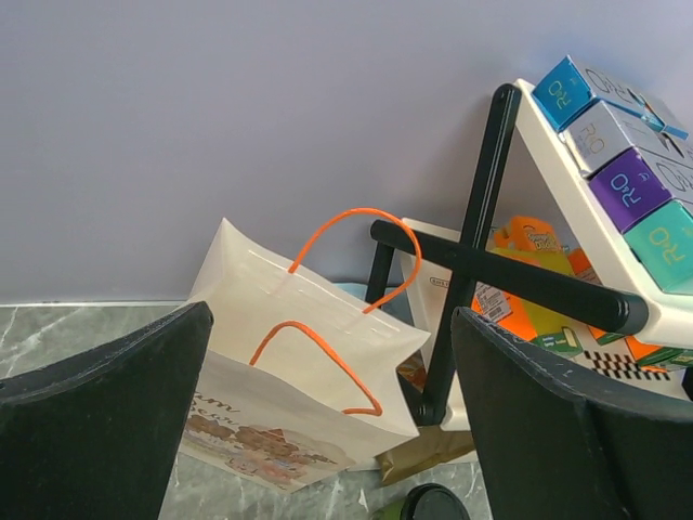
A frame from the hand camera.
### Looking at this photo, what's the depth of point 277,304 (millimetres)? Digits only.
389

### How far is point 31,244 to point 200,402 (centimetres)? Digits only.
24.6

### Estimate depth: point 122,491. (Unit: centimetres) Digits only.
9.3

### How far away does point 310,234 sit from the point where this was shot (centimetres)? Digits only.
54.1

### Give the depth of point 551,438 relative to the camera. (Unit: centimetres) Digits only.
7.6

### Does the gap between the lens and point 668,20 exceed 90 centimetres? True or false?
false

